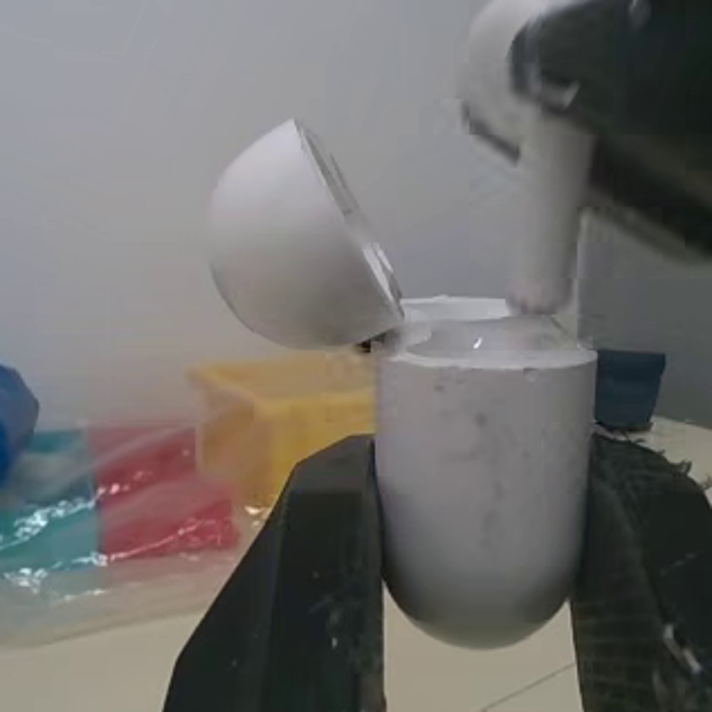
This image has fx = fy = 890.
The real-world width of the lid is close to 14 millimetres.
